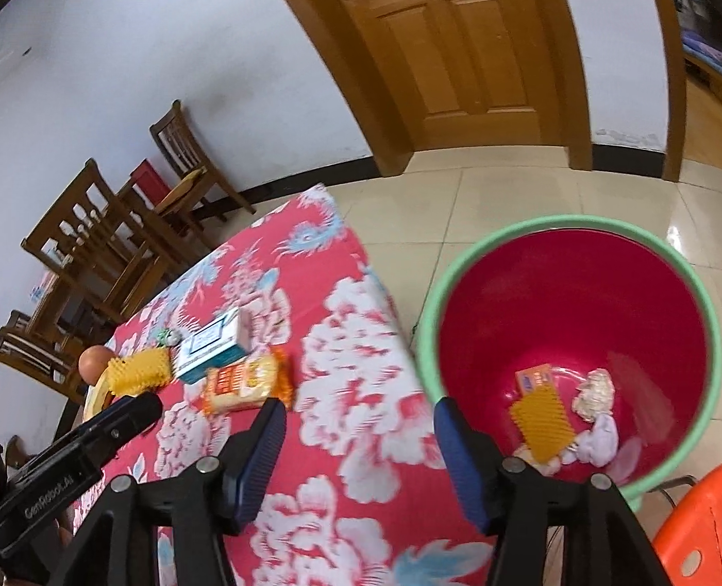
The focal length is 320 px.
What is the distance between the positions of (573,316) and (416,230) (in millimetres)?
889

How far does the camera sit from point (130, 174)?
207.7cm

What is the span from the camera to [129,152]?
1.858m

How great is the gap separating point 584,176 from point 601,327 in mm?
1043

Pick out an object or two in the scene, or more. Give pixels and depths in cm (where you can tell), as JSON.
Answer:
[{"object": "orange stool", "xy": [713, 542]}, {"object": "yellow sponge", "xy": [543, 427], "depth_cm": 29.8}, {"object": "wrapper", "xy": [246, 382], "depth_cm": 22.5}, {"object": "small carton", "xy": [536, 377], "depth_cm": 35.6}]

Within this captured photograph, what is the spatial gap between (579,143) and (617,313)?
1069 mm

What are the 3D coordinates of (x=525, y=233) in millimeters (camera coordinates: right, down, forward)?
(151, -58, 260)

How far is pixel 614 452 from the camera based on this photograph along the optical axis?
246 mm

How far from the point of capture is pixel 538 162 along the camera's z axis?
44.06 inches

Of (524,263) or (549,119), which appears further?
(549,119)

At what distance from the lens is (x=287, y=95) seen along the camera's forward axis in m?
1.277

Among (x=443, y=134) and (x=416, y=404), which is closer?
(x=416, y=404)

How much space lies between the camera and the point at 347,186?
1.600 metres

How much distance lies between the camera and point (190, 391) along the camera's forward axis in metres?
0.282

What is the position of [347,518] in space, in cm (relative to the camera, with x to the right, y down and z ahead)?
(-0.8, 13.2, 15.3)

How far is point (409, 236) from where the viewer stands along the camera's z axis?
115.5cm

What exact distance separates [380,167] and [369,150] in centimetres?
10.0
